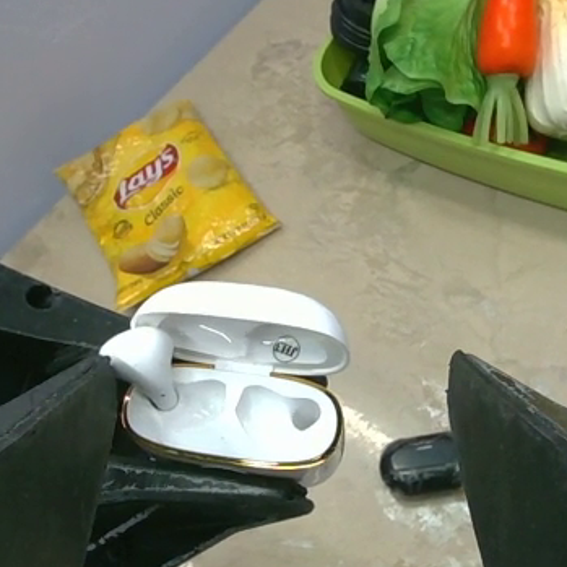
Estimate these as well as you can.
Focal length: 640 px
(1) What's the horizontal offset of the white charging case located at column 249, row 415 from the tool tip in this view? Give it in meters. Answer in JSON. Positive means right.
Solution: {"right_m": -0.007}
